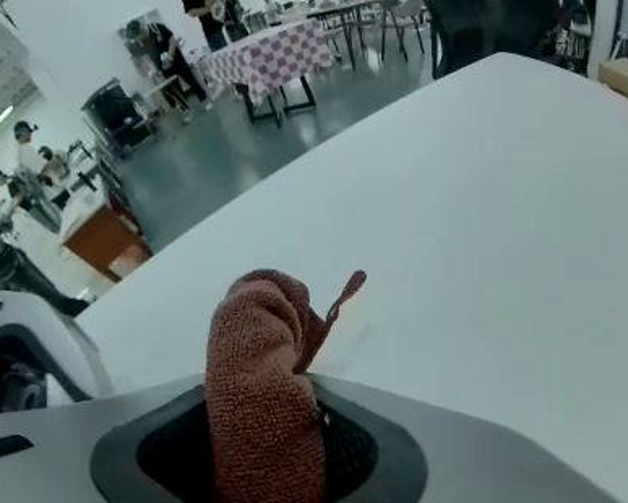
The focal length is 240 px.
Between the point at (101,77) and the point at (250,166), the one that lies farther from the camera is the point at (101,77).
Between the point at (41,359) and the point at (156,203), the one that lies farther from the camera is the point at (156,203).
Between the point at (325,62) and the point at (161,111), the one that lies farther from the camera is the point at (161,111).
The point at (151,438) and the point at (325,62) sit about 7.9 feet from each other.
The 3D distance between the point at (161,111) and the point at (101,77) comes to 4.1 feet.
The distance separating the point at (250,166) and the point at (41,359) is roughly 6.3 feet.
